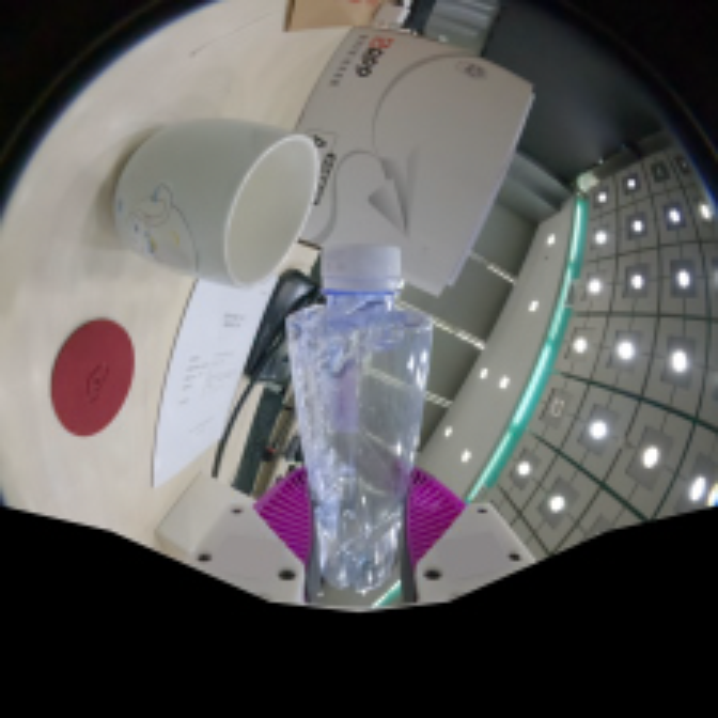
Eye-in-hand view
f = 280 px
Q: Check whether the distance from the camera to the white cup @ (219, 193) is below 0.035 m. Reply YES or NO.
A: NO
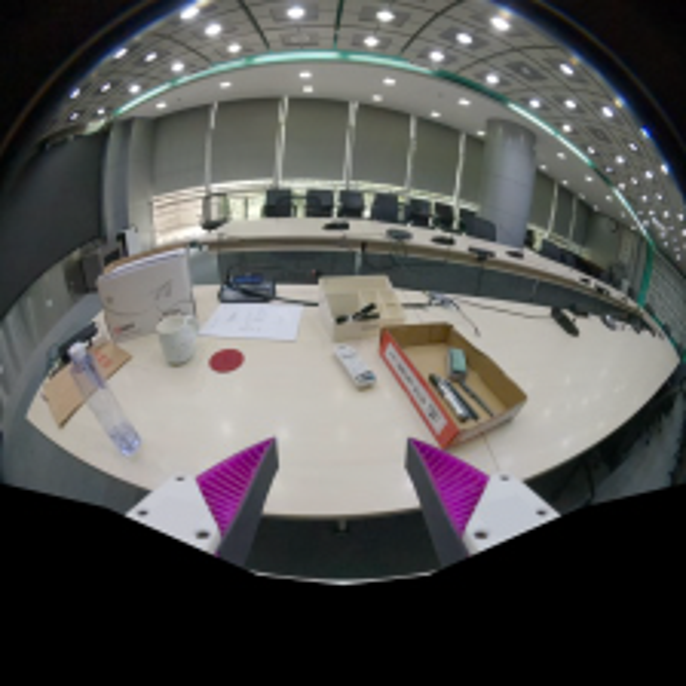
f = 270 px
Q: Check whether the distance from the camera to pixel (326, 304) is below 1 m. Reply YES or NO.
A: YES
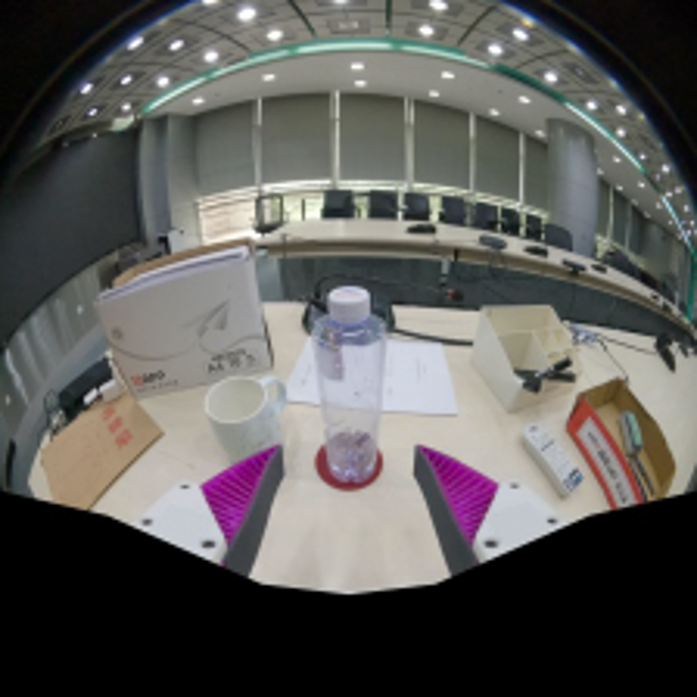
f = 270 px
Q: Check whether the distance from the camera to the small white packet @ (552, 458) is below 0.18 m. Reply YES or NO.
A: NO
